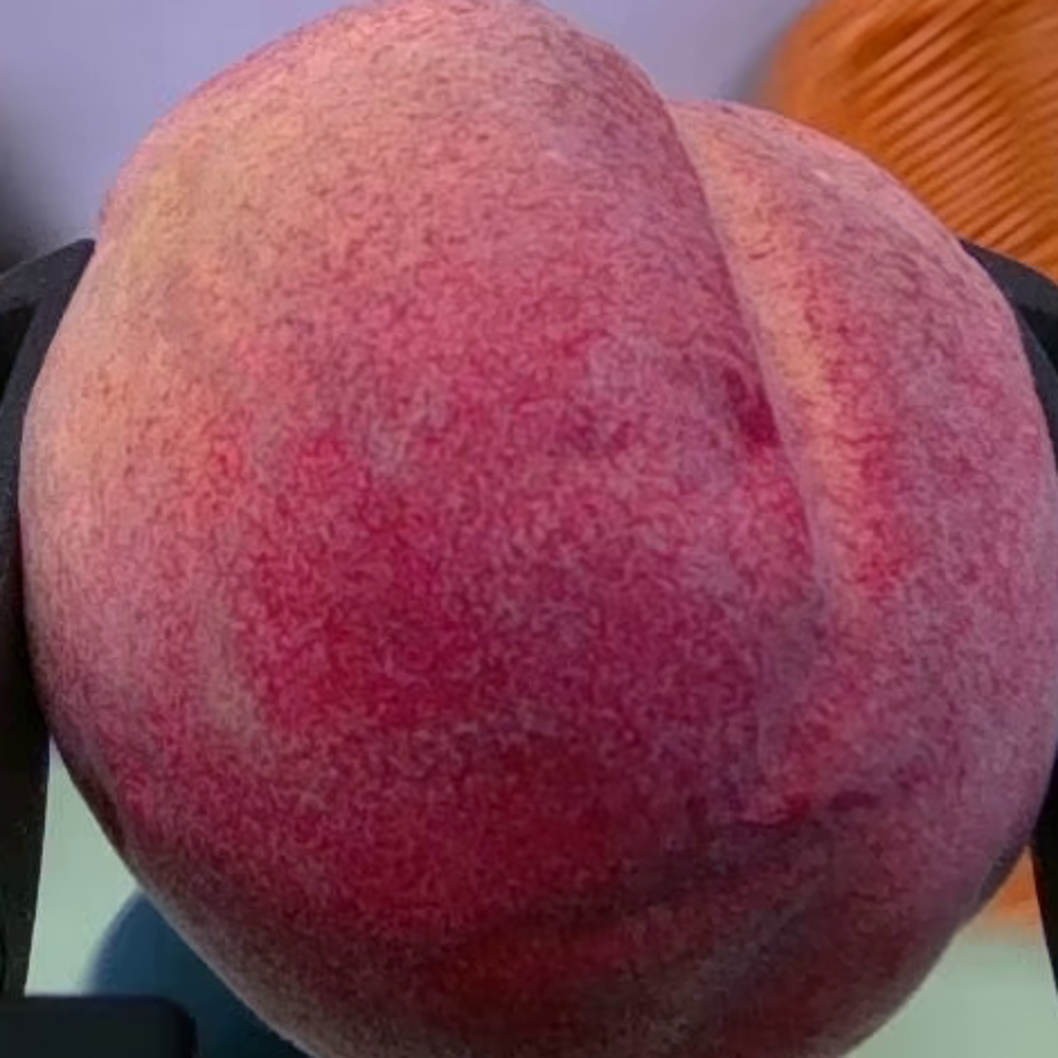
The peach measures 6.3 centimetres across.
The depth of the peach is 6.9 centimetres.
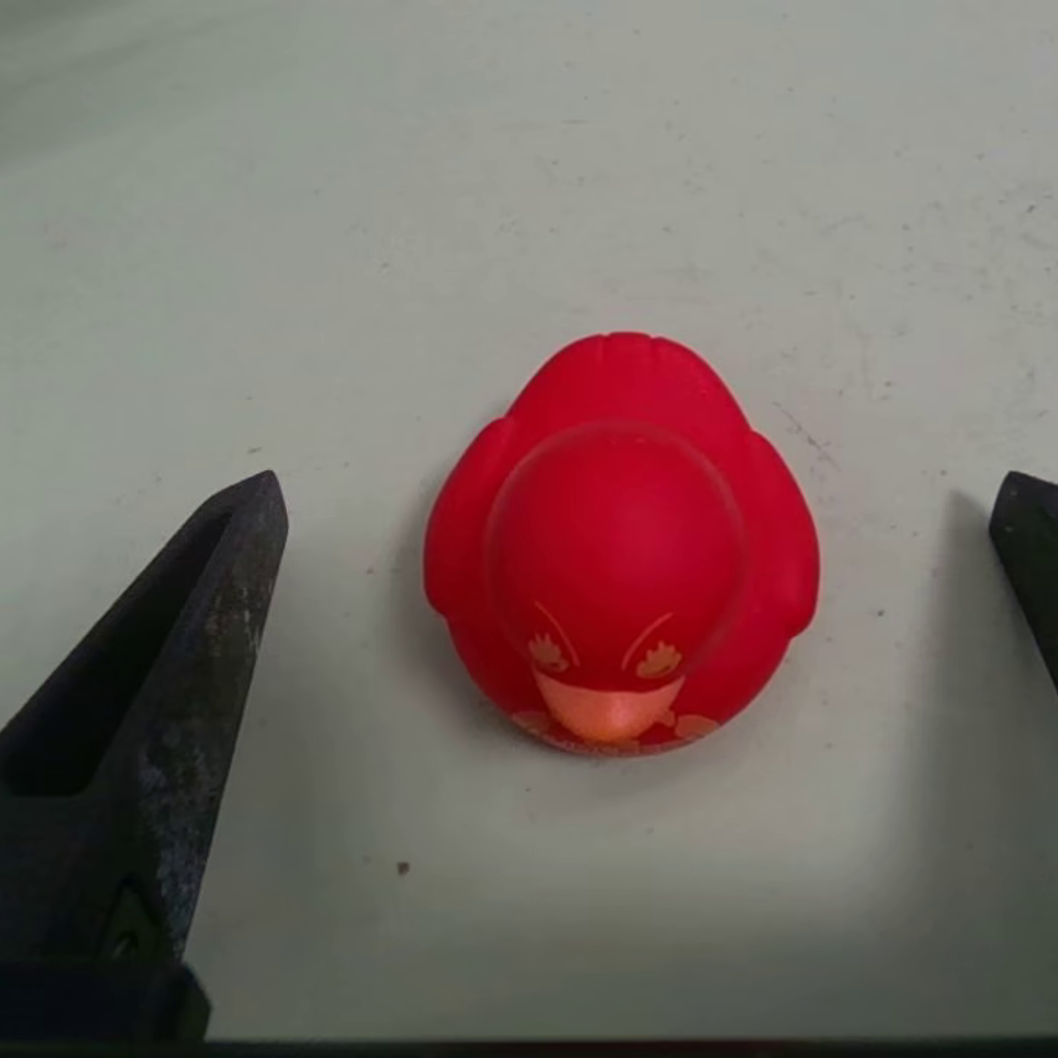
The small red duck toy measures 4.5 centimetres across.
The depth of the small red duck toy is 8.5 centimetres.
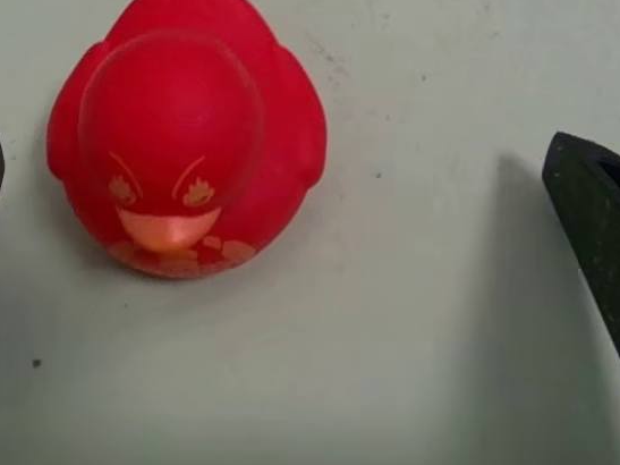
The depth of the small red duck toy is 9.5 centimetres.
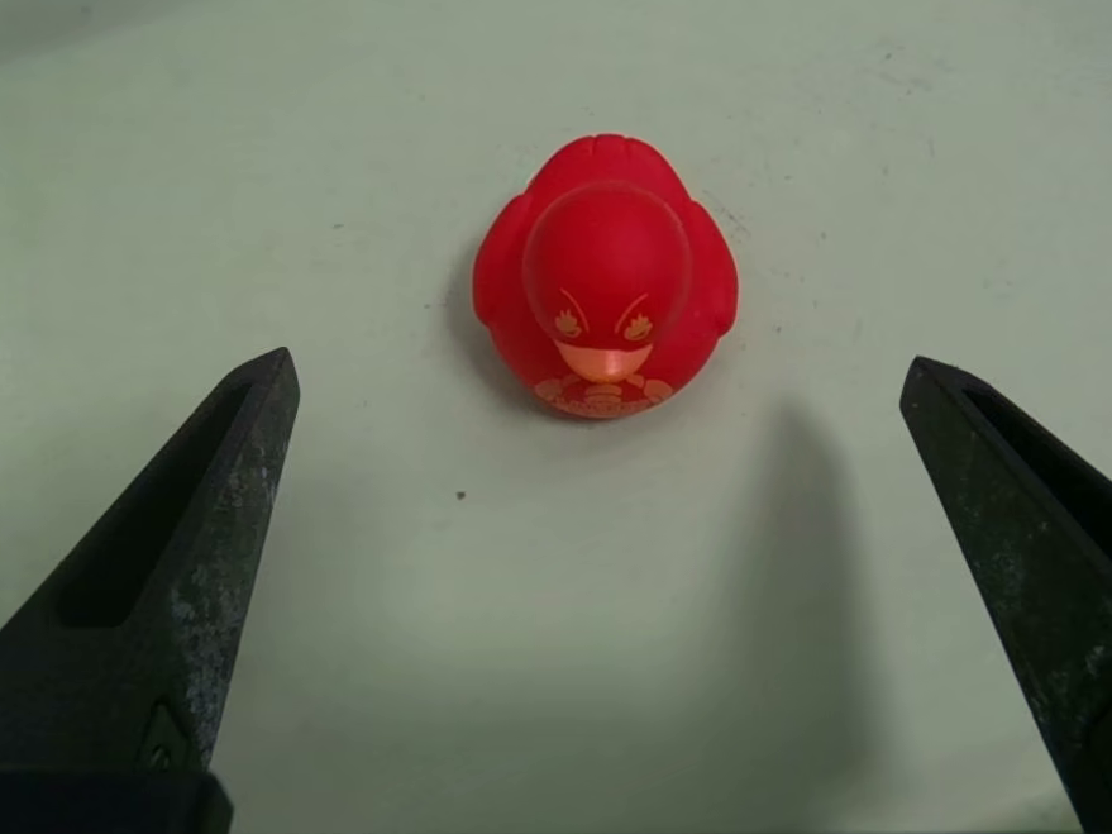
The depth of the tray is 13.7 centimetres.
